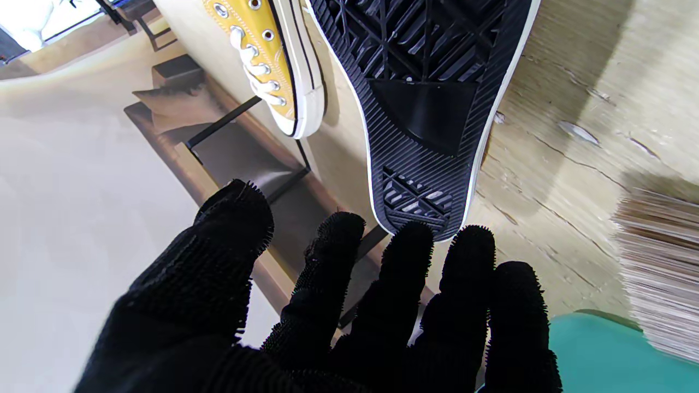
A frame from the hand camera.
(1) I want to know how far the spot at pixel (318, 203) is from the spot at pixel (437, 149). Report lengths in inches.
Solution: roughly 17.7 inches
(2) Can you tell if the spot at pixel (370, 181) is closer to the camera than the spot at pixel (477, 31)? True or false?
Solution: false
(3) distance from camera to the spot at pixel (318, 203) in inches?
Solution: roughly 23.0 inches
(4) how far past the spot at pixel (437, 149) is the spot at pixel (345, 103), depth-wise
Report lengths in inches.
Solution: roughly 6.2 inches
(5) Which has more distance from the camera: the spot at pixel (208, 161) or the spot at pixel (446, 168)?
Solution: the spot at pixel (208, 161)
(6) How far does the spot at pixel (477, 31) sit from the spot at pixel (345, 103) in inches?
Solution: roughly 8.3 inches
